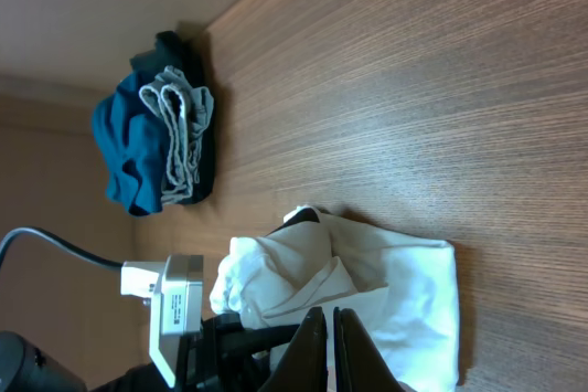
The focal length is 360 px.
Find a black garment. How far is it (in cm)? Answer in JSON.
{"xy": [172, 54], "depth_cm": 54.9}
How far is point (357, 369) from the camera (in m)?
0.061
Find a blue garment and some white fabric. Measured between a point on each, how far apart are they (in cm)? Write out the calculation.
Blue garment: pixel (131, 136), depth ~ 52.2 cm
White fabric: pixel (170, 86), depth ~ 51.2 cm
Difference in the image plane ~ 9.3 cm
Depth difference = 52.2 - 51.2 = 1.0 cm
Straight-line distance = sqrt(difference in the image plane**2 + depth difference**2) = sqrt(9.3**2 + 1.0**2) = 9.4 cm
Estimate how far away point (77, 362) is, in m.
0.812
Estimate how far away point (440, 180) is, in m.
0.296
